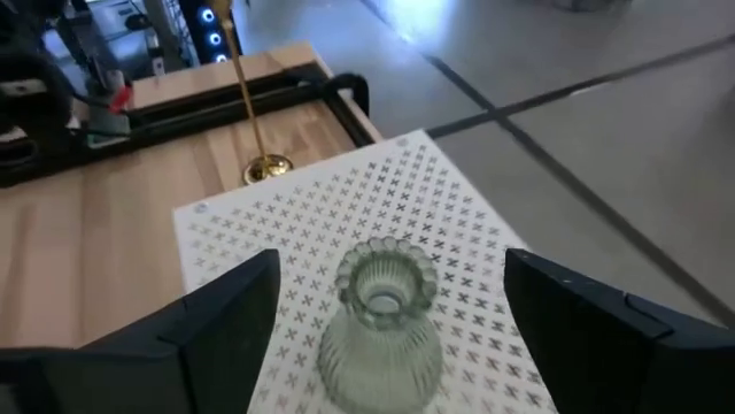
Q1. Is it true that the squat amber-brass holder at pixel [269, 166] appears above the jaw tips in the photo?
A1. Yes.

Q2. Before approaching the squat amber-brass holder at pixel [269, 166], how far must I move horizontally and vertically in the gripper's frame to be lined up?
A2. Shift 13.6cm to the left and 6.6cm down.

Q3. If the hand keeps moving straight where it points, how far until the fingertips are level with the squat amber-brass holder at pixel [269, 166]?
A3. Around 37.1cm to go.

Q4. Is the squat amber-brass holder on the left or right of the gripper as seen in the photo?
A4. Going by the photo, left.

